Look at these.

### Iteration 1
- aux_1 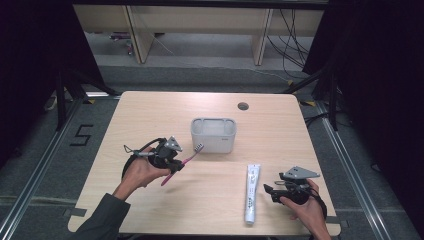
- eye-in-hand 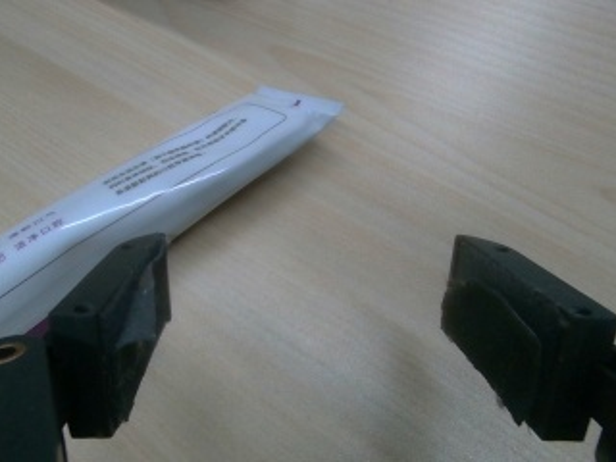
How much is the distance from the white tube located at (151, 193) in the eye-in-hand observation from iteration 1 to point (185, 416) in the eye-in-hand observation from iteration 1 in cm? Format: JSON {"answer_cm": 6.5}

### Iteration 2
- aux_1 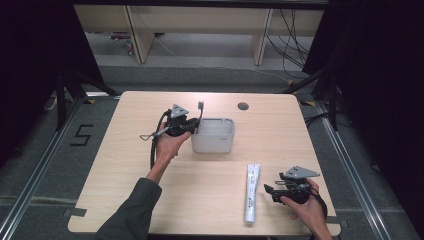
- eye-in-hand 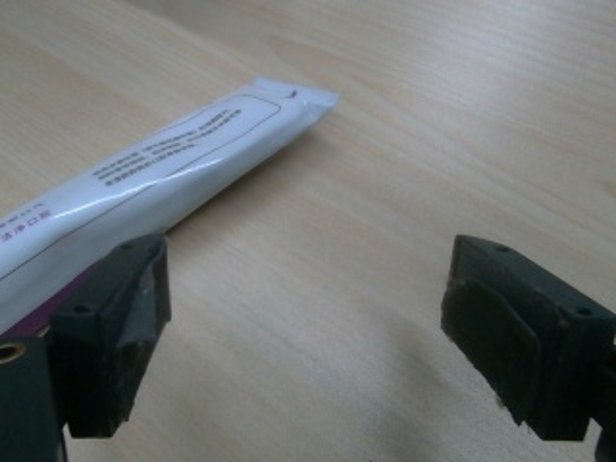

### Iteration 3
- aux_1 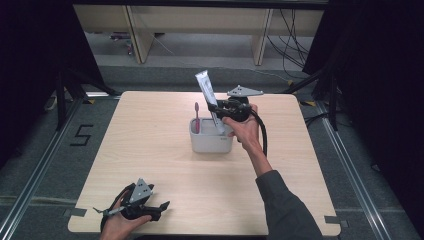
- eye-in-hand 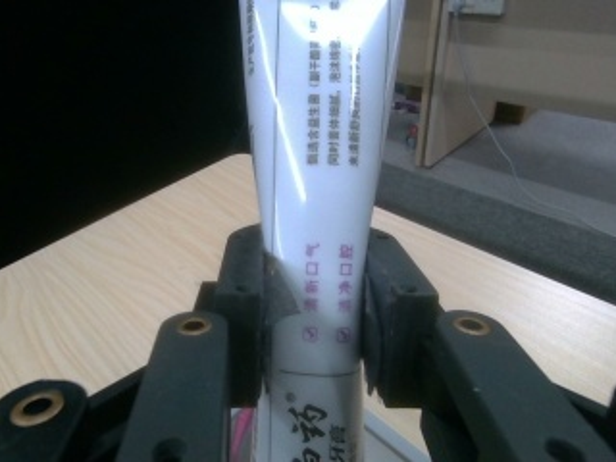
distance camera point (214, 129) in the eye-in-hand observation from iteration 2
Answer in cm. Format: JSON {"answer_cm": 13.7}
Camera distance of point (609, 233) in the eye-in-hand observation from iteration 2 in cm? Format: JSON {"answer_cm": 15.0}
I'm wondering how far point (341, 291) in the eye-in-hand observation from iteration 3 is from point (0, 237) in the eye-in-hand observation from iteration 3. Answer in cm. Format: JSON {"answer_cm": 57.5}
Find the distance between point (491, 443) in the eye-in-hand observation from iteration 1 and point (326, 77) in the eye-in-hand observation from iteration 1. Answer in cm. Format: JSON {"answer_cm": 15.1}
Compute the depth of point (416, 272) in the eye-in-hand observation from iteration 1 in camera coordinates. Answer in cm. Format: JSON {"answer_cm": 14.2}
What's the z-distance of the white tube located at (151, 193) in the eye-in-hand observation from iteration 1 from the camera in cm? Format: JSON {"answer_cm": 12.0}
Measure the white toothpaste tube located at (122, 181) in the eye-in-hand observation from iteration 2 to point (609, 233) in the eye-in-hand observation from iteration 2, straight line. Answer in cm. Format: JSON {"answer_cm": 15.8}
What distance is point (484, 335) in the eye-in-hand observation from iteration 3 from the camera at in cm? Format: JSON {"answer_cm": 7.0}
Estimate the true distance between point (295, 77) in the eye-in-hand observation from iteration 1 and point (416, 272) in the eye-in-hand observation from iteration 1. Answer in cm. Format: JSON {"answer_cm": 10.3}
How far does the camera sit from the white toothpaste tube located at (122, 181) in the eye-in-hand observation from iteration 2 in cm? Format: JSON {"answer_cm": 11.6}
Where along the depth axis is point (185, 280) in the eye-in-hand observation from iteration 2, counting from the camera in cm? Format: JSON {"answer_cm": 13.3}
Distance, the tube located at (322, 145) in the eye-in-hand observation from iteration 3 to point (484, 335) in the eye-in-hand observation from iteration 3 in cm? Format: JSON {"answer_cm": 4.4}
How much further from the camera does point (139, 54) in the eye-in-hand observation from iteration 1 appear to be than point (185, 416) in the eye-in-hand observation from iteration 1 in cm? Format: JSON {"answer_cm": 7.8}
